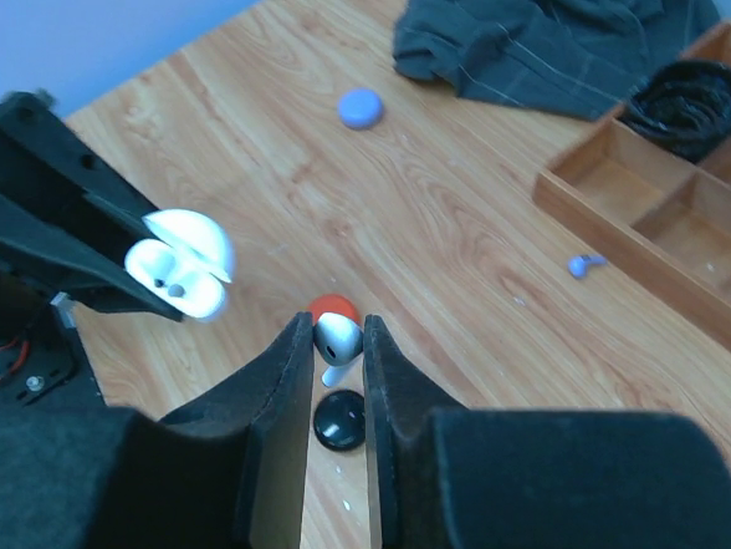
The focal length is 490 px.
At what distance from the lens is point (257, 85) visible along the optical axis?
610 mm

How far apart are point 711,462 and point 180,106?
680mm

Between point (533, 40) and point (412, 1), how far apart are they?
0.524ft

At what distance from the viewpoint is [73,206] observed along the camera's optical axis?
0.254m

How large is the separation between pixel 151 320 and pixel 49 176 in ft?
0.847

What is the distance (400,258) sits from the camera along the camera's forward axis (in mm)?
460

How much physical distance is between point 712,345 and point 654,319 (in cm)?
4.4

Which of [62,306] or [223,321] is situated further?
[62,306]

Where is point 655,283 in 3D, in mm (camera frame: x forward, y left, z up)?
(391, -235, -7)

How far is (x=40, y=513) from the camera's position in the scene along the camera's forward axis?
0.098 ft

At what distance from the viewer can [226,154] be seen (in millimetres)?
562

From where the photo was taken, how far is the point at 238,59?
2.103 feet

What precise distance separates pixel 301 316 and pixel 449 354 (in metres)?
0.289

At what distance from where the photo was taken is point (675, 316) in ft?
1.287

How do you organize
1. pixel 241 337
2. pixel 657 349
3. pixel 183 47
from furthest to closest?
pixel 183 47 > pixel 241 337 > pixel 657 349

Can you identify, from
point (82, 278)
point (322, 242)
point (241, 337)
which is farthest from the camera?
point (322, 242)

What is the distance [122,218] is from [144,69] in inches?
22.70

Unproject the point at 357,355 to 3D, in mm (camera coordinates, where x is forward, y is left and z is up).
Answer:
(147, 2, -24)

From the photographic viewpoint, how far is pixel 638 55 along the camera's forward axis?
1.575ft

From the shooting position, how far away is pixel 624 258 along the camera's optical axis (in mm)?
402

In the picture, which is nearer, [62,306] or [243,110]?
[62,306]

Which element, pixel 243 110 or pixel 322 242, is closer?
pixel 322 242

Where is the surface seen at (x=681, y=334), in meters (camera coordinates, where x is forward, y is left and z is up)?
(0.385, -0.252, -0.048)
